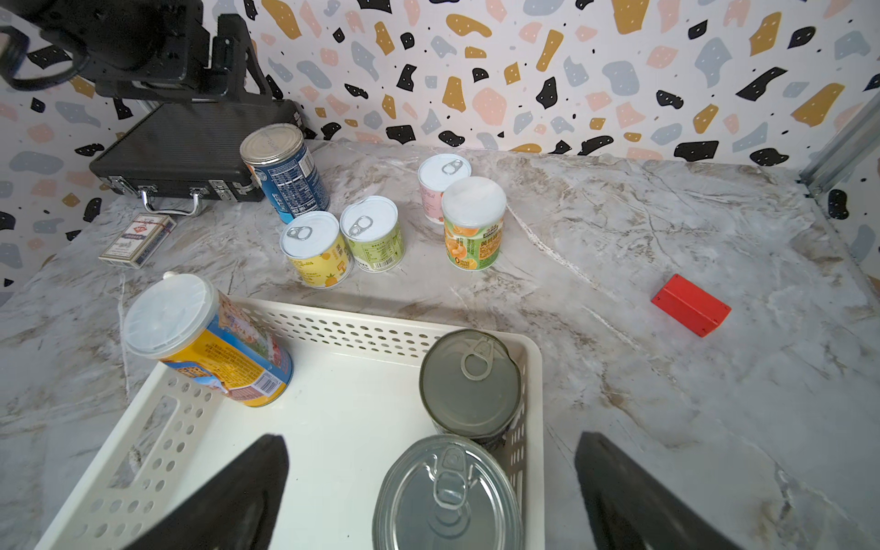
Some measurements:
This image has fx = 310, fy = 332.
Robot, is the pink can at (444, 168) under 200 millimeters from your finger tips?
No

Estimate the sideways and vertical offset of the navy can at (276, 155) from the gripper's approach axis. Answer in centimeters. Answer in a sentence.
The alignment correction needed for the navy can at (276, 155) in the gripper frame is 20.9 centimeters left and 3.6 centimeters up.

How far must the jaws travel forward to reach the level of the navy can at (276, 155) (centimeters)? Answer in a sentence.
Only counting the approach direction, the navy can at (276, 155) is forward of the fingertip plane by 36.1 centimeters.

